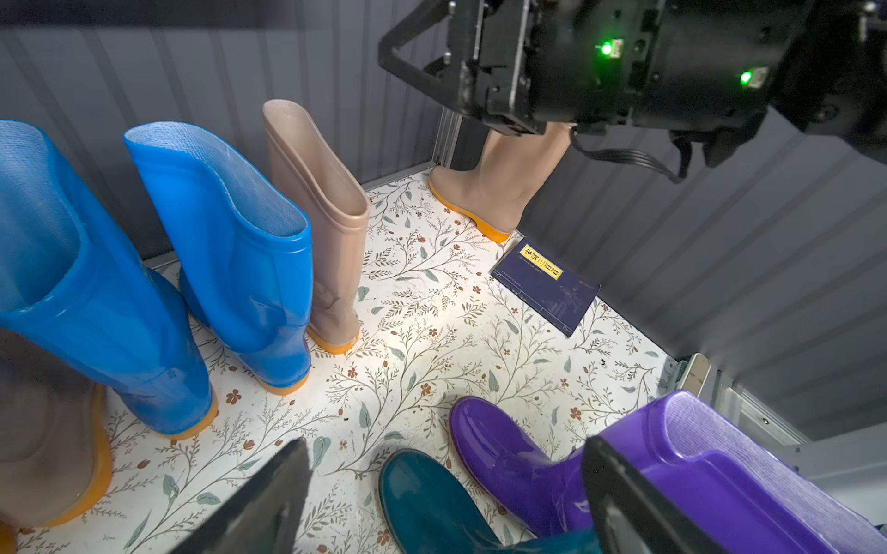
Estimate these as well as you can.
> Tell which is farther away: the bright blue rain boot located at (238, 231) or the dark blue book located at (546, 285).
dark blue book
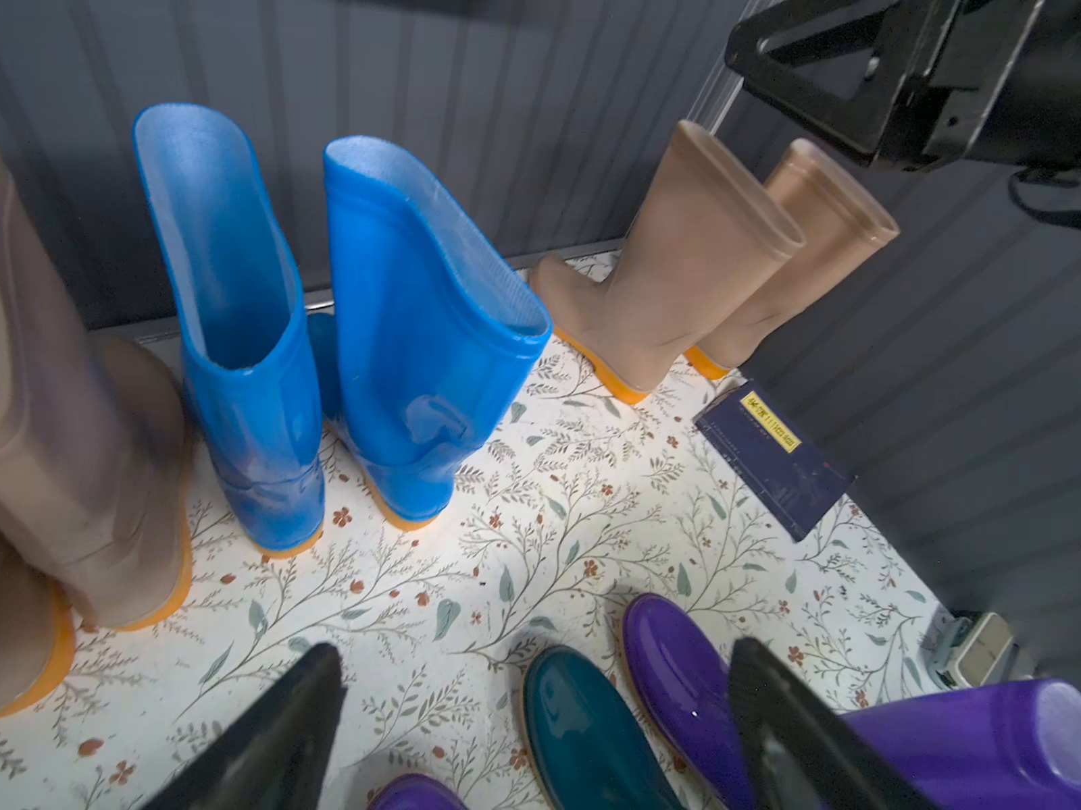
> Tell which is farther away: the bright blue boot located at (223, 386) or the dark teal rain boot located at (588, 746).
dark teal rain boot
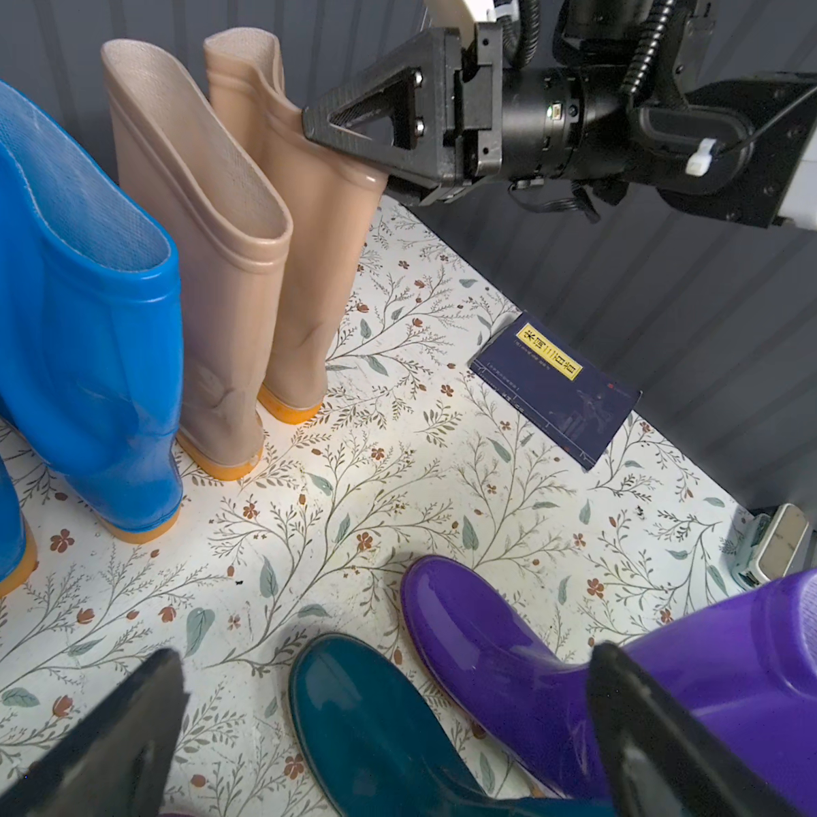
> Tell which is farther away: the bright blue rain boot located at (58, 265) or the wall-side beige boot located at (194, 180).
wall-side beige boot
